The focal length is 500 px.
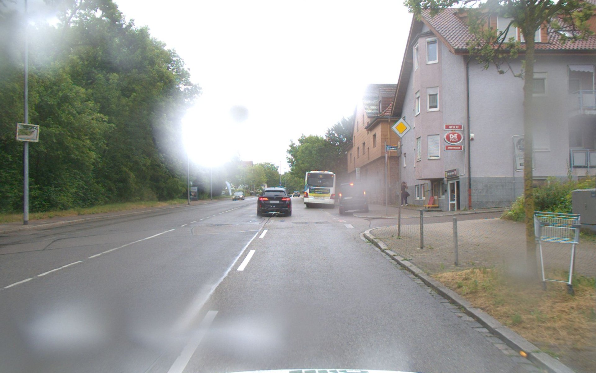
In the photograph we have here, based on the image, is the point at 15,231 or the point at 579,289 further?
the point at 15,231

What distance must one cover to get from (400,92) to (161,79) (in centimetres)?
2013

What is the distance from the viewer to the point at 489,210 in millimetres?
24838

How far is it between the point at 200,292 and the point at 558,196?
13343mm

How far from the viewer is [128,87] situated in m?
39.1

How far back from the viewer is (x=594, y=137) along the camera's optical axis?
27.7 meters

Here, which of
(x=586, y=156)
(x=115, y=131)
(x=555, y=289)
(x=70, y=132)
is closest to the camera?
(x=555, y=289)

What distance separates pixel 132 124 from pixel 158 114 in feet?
9.74

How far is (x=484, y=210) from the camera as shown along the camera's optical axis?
25.2 m

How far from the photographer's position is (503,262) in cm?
877

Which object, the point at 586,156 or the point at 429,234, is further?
the point at 586,156

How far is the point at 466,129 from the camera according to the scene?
26431 millimetres

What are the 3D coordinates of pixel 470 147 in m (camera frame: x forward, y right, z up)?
(26.29, 8.79, 1.82)

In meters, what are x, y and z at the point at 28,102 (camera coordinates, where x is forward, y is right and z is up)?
(21.88, -11.98, 3.35)

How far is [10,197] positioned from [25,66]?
294 inches

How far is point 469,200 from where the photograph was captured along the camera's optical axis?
26208mm

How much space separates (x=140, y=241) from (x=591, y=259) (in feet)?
35.3

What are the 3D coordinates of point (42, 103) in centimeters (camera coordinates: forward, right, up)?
(2705, -1402, 413)

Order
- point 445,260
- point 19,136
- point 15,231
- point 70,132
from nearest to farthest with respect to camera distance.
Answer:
point 445,260, point 15,231, point 19,136, point 70,132

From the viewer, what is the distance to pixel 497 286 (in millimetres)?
6718

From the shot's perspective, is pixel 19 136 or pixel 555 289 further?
pixel 19 136

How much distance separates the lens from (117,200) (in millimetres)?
44548

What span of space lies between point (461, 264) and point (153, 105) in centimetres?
3671
